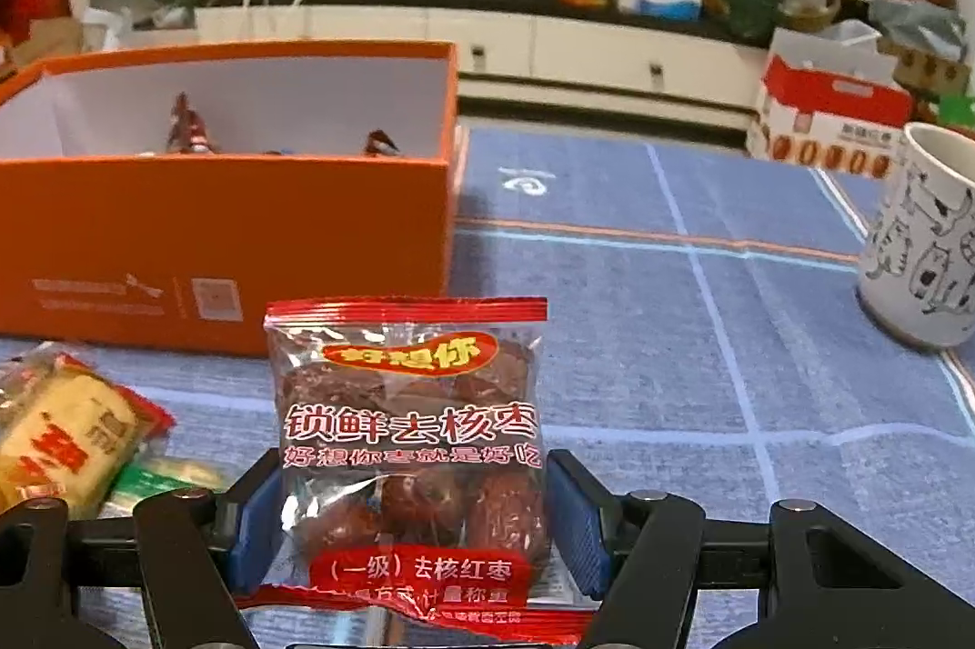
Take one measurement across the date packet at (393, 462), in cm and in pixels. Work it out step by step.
Physical size ≈ 5.0 cm
Opposite edges: (282, 463), (543, 461)
Size in the image = sqrt((543 - 282)^2 + (463 - 461)^2) = 261 px
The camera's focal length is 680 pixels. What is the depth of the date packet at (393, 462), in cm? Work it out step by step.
Depth = focal length * physical size / size in the image = 680 * 5.0 / 261 = 13.0 cm
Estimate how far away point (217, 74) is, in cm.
37.8
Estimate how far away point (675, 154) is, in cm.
49.1
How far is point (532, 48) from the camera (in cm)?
138.1
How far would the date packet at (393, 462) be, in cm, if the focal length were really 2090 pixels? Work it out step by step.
Depth = focal length * physical size / size in the image = 2090 * 5.0 / 261 = 40.0 cm
